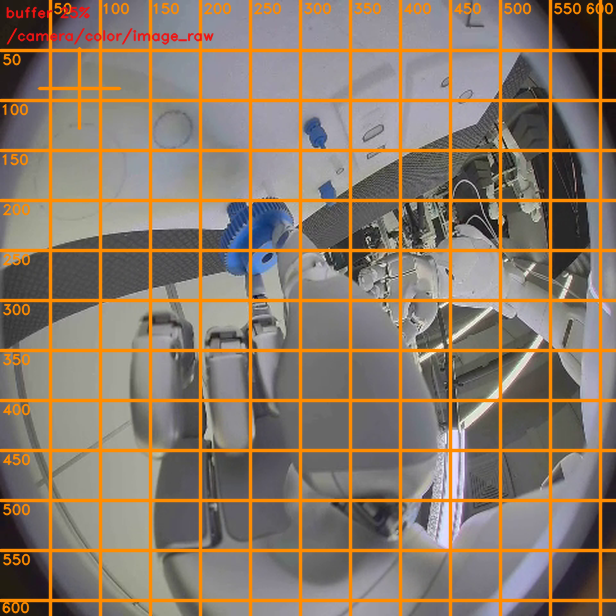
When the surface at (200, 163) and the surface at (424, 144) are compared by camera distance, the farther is the surface at (424, 144).
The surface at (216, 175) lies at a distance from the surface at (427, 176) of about 18.9 in.
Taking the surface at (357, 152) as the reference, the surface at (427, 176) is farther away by 6.5 in.
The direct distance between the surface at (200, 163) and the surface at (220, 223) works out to 3.7 in.
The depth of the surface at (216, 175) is 4.6 in.
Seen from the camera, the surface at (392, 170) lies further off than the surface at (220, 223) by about 2.5 in.
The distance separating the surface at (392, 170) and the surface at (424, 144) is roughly 3.0 in.
